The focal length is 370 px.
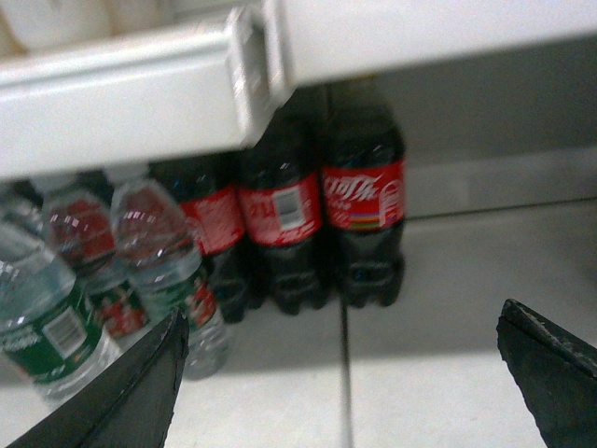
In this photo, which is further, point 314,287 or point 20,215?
point 314,287

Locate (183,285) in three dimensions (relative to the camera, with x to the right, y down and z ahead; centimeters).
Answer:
(-10.0, 4.4, 30.6)

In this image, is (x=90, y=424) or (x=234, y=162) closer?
(x=90, y=424)

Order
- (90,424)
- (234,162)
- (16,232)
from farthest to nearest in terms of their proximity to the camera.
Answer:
(234,162), (16,232), (90,424)

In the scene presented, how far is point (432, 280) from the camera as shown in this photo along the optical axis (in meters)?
0.420

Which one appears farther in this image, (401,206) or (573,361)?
(401,206)

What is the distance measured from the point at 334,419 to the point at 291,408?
1.48 inches

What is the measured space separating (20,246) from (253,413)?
0.707ft

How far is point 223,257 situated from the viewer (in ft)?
1.161

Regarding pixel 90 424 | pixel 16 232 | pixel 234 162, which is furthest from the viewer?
pixel 234 162

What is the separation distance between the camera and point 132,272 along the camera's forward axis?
0.292 metres

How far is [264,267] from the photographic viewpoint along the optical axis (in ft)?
1.240

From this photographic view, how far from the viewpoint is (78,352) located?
0.890 feet

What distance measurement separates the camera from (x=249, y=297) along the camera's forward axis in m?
0.395

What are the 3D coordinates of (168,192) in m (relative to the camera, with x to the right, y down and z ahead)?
(-0.114, -0.032, 0.310)

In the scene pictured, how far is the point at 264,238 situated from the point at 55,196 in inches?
6.64

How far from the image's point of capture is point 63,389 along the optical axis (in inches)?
10.80

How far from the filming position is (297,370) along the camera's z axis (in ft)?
1.144

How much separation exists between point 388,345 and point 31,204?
0.319m

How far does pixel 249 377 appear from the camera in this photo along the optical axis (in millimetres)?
347

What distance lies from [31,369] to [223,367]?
15.5 centimetres

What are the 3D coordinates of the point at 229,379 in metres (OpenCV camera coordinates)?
(-0.070, 0.138, 0.348)
